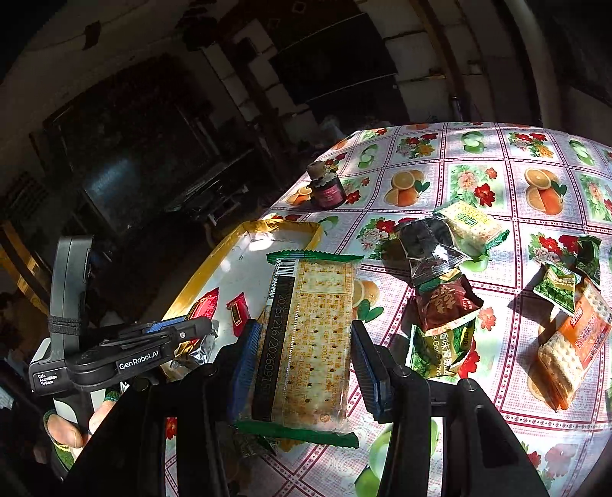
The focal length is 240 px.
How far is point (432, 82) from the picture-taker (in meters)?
1.410

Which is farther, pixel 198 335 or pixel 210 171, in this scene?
pixel 210 171

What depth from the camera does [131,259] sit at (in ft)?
7.596

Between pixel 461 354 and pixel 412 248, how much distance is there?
0.427ft

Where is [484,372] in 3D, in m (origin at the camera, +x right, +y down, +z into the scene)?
(0.155, 0.092, 0.139)

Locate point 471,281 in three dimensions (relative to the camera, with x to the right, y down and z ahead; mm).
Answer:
(180, 19, 202)

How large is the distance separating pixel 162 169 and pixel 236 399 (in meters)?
3.412

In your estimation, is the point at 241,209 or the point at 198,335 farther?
the point at 241,209

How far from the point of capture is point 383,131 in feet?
1.657

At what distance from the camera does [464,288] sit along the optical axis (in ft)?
0.594

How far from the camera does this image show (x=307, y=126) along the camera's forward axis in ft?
8.370

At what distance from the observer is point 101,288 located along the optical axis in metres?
2.009

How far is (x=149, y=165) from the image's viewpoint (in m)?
2.438

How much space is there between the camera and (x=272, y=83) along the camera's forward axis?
222.1 cm

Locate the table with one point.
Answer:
(553, 439)

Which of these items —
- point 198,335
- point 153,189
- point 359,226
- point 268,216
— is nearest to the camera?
point 198,335

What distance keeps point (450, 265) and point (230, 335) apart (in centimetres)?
29.4

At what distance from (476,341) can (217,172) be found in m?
2.018
